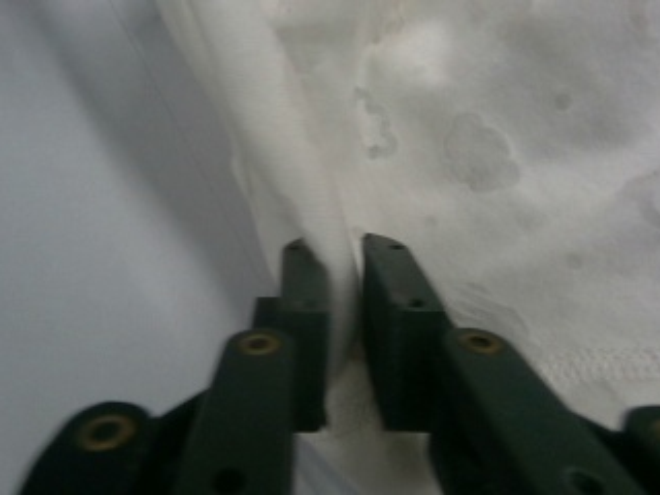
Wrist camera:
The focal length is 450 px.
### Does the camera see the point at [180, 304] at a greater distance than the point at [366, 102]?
Nope.

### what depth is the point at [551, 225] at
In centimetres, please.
Along the camera's viewing axis, the point at [551, 225] is 13.6 cm out.

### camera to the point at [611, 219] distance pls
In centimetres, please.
The estimated depth of the point at [611, 219] from the camera is 14.0 cm.

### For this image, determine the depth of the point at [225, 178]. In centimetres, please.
The camera sees the point at [225, 178] at a depth of 14.4 cm.

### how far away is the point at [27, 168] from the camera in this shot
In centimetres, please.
Measured from the camera, the point at [27, 168] is 13.8 cm away.

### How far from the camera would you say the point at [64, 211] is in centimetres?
The estimated depth of the point at [64, 211] from the camera is 13.3 cm.

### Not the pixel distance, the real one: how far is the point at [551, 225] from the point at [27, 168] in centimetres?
The distance separating the point at [551, 225] and the point at [27, 168] is roughly 16.5 cm.

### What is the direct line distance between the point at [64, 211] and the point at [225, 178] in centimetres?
A string stretched from the point at [64, 211] to the point at [225, 178] would measure 5.1 cm.

